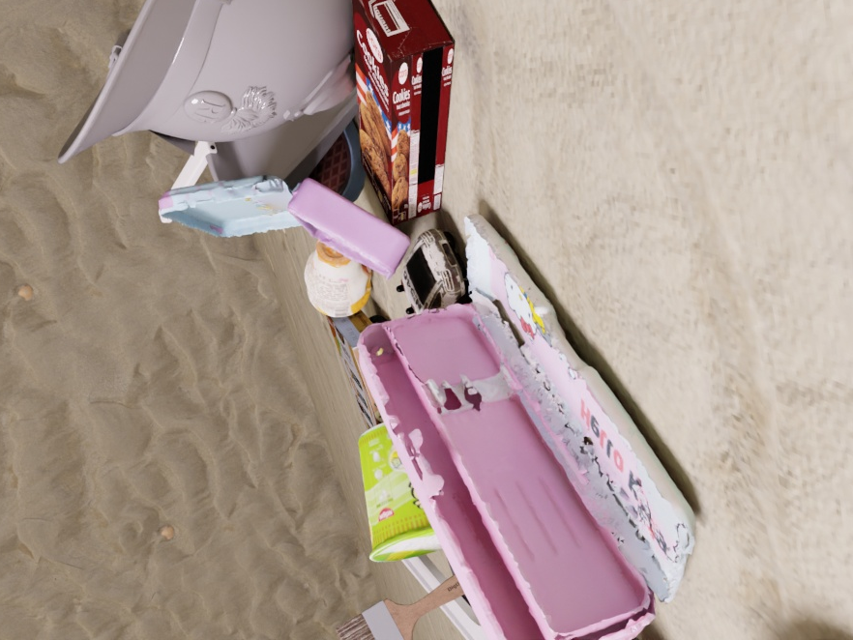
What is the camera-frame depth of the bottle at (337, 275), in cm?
83.1
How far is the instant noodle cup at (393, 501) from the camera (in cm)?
79.5
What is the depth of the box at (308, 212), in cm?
59.3
